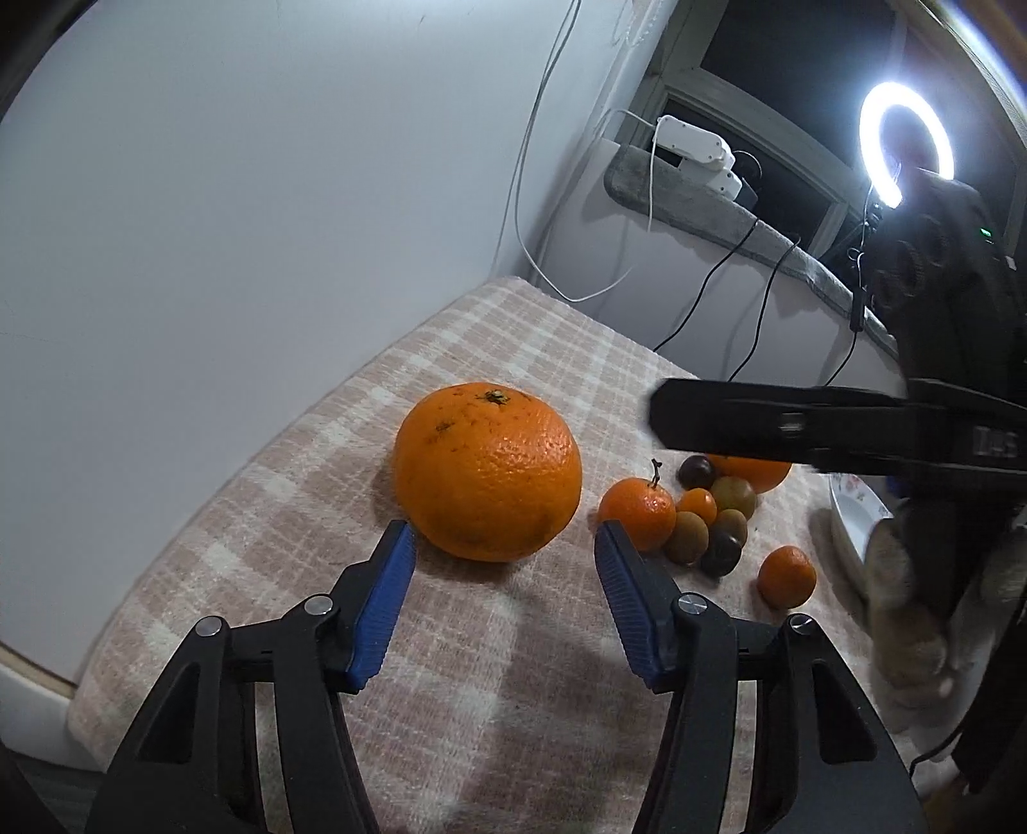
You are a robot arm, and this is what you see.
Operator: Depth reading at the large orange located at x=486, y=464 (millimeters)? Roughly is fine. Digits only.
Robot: 124
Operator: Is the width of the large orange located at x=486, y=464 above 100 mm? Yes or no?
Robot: no
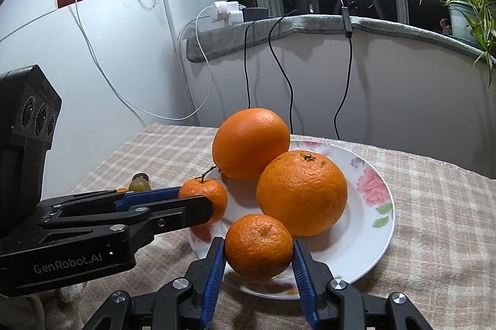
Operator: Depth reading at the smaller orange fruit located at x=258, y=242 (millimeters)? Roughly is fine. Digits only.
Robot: 105
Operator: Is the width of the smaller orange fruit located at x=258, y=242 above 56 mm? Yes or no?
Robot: no
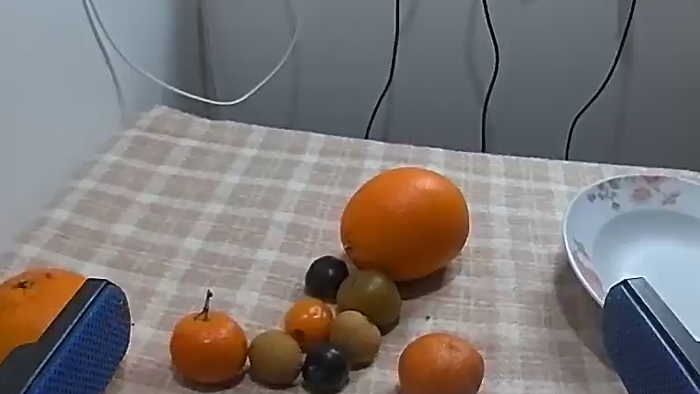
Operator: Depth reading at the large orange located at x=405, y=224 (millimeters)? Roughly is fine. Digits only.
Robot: 303
